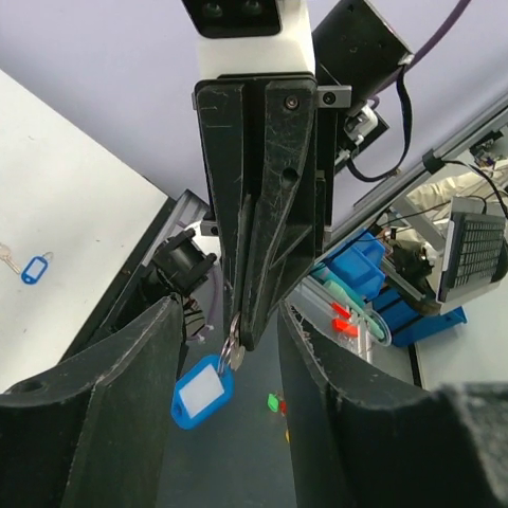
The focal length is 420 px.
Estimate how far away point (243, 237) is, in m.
0.193
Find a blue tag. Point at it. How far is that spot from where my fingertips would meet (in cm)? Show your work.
Where the fingertips would meet: pixel (227, 306), depth ≈ 14.9 cm
Blue tag: pixel (204, 391), depth ≈ 18.8 cm
Forward = object depth − fingertip depth = 18.8 − 14.9 = 3.9 cm
Right of the fingertips ≈ -1.1 cm
Down from the fingertips ≈ 4.3 cm
Straight-line distance = √(forward² + right² + down²) = √(3.9² + (-1.1)² + 4.3²) = 5.9 cm
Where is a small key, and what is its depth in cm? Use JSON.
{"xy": [0, 251], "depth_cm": 55.9}
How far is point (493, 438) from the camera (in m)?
0.031
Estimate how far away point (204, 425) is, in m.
0.605
